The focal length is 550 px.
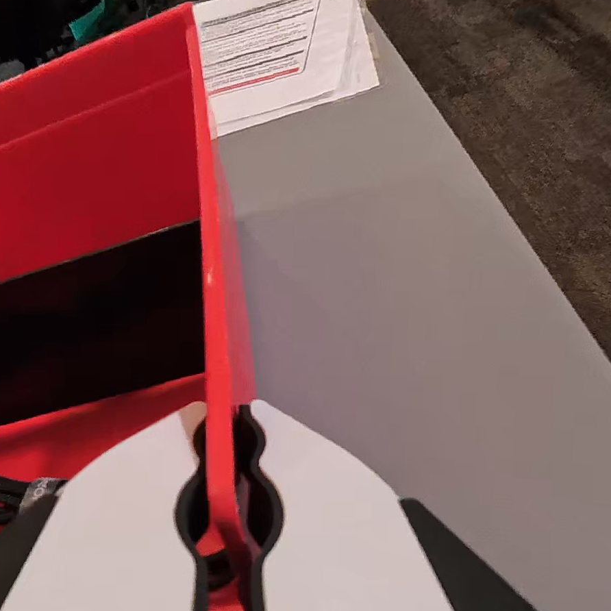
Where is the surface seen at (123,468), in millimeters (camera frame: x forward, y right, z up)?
(95, -34, -30)

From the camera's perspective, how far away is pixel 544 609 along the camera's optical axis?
15.7 cm

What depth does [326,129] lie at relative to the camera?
1.342 ft

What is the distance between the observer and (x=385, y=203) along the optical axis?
1.087 ft

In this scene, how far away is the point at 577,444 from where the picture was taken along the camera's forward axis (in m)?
0.20

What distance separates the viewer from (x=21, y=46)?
2177mm

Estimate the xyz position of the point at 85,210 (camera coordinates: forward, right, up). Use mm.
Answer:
(335, -133, 52)

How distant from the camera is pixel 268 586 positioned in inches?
2.81

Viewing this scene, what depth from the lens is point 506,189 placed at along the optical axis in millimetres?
1559

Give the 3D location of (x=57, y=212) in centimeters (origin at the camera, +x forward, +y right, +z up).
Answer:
(33.2, -14.9, 5.1)

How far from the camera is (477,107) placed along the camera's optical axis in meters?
1.89

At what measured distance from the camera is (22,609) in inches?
2.46
